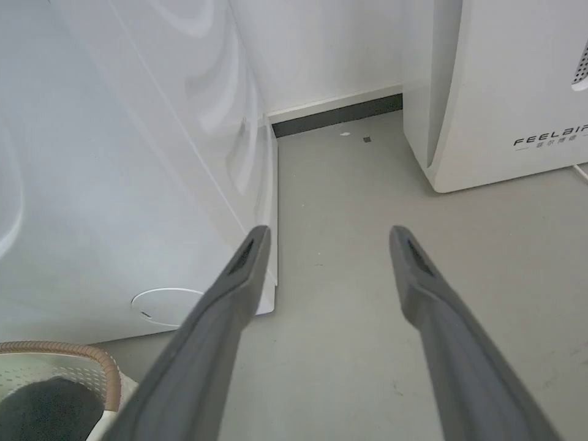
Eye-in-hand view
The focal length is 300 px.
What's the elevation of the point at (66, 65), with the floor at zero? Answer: roughly 390 mm
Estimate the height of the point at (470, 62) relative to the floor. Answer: roughly 251 mm
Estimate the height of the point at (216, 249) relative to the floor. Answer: roughly 195 mm
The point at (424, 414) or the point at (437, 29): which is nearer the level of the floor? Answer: the point at (424, 414)
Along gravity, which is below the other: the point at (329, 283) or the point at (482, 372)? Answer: the point at (329, 283)
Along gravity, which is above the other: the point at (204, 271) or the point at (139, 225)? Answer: the point at (139, 225)
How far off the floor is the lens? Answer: roughly 426 mm
